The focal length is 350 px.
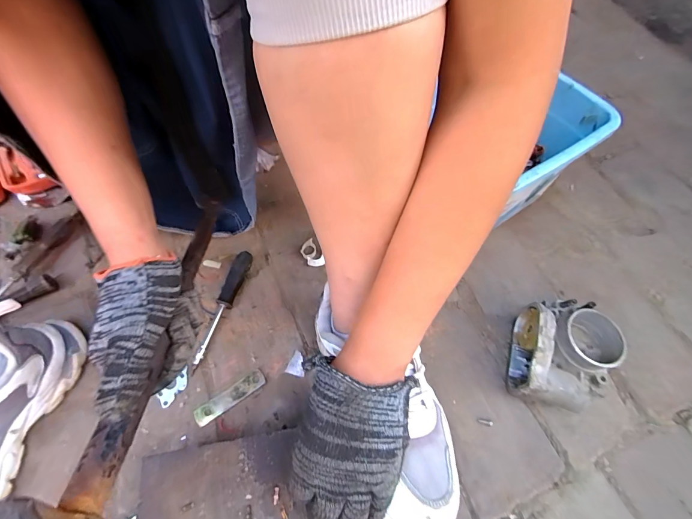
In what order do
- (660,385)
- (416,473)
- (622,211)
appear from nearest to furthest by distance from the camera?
(416,473) → (660,385) → (622,211)

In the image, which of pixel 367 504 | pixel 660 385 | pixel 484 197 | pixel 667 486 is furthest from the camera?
pixel 660 385

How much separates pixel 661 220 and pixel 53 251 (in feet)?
3.07

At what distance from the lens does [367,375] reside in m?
0.27

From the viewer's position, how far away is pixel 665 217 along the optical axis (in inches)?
22.60

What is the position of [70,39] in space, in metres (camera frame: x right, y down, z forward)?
(-0.205, -0.163, 0.266)

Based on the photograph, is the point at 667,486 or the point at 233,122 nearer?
the point at 233,122

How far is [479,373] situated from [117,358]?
0.38 metres

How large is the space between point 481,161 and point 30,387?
482 mm

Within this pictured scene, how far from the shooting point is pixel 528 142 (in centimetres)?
22.3

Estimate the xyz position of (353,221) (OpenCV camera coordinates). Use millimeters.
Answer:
(6, -28, 263)

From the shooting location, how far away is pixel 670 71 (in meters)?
0.80

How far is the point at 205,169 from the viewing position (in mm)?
427

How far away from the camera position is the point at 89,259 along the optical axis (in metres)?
0.51

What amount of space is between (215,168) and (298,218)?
16.2 cm

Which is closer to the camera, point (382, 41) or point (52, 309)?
point (382, 41)

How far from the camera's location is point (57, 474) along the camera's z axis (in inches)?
14.69

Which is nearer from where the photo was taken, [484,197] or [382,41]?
[382,41]

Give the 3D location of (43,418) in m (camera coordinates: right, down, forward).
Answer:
(-0.339, 0.179, 0.394)

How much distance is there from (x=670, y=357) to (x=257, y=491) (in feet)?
1.71

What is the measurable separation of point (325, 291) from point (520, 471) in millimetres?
284

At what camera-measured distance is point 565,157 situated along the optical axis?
413 millimetres

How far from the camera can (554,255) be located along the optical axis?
525mm
